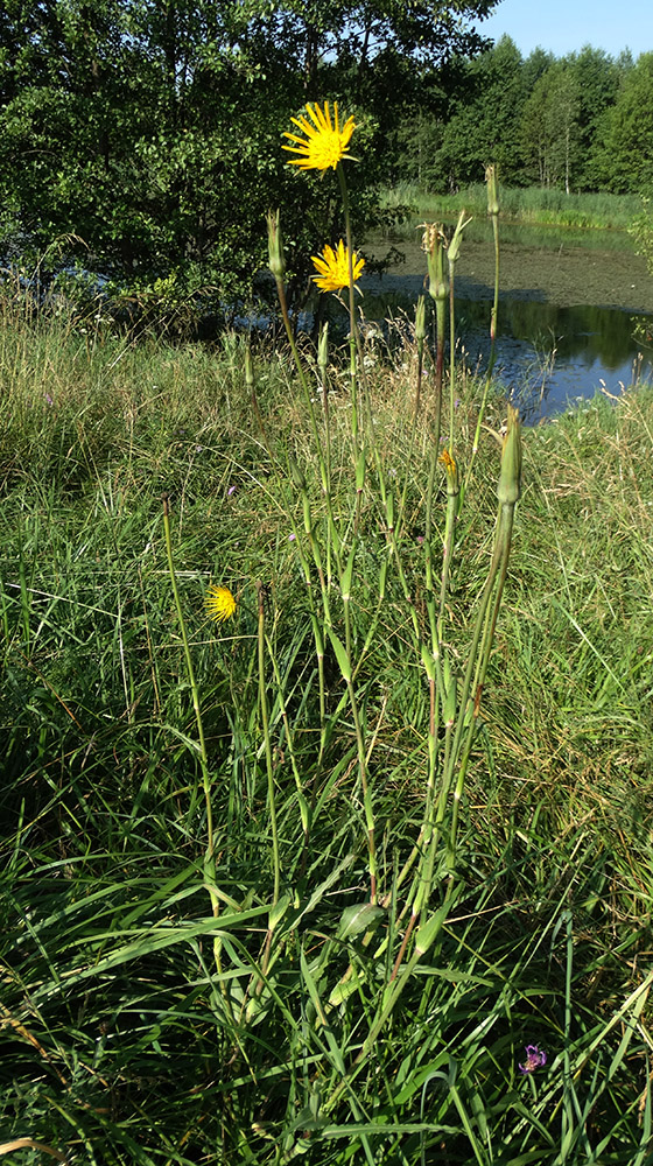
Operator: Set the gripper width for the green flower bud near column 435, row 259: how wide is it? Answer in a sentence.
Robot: The span of the green flower bud near column 435, row 259 from edge to edge is 1.3 cm.
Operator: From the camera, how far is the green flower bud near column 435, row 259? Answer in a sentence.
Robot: The green flower bud near column 435, row 259 has a depth from the camera of 77.3 cm.
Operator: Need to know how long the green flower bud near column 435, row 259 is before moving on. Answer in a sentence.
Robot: The actual length of the green flower bud near column 435, row 259 is close to 5.9 cm.
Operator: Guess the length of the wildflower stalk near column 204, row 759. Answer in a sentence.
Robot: The actual length of the wildflower stalk near column 204, row 759 is close to 42.2 cm.
